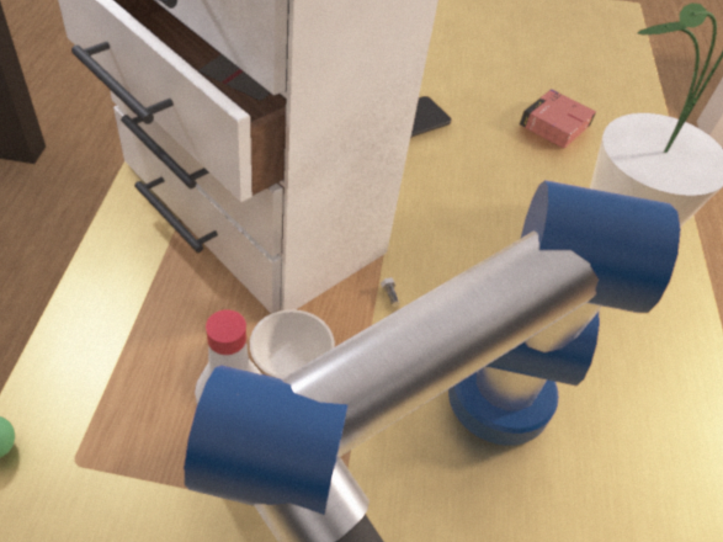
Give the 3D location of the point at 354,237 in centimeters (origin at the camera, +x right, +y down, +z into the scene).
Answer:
(-0.9, -3.9, 79.8)

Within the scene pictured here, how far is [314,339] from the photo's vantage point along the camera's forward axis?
77.2cm

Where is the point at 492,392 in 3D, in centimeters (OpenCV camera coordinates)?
(13.2, 12.3, 70.5)

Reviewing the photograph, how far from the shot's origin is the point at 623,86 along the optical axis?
1.184 metres

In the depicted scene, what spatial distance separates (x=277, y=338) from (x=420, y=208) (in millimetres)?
293

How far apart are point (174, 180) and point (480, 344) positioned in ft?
1.632

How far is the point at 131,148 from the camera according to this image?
0.890 m

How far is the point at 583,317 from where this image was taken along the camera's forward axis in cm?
56.7

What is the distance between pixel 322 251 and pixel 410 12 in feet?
0.892

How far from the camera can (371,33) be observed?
23.30 inches

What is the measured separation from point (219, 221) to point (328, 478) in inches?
17.03

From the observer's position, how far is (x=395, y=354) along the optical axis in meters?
0.455

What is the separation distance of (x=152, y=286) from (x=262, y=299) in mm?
138

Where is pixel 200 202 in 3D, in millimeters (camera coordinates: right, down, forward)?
(-189, -80, 798)

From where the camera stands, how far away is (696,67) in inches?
29.76

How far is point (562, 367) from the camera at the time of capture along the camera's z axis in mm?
629

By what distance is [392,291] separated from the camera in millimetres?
829
